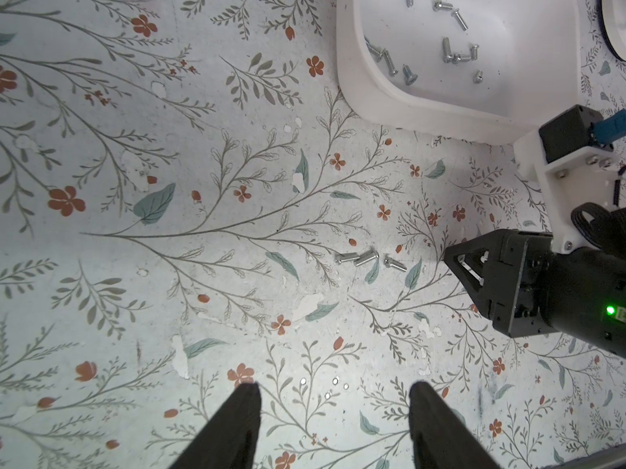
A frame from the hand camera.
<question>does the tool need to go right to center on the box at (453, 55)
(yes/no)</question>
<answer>Yes.</answer>
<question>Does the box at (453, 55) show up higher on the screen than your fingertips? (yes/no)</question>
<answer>Yes.</answer>
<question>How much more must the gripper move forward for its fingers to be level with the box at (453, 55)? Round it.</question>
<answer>About 27 centimetres.</answer>
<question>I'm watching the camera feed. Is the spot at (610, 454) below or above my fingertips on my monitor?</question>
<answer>Below.</answer>
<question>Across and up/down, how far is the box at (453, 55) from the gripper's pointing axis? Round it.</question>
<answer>12 centimetres to the right; 12 centimetres up.</answer>
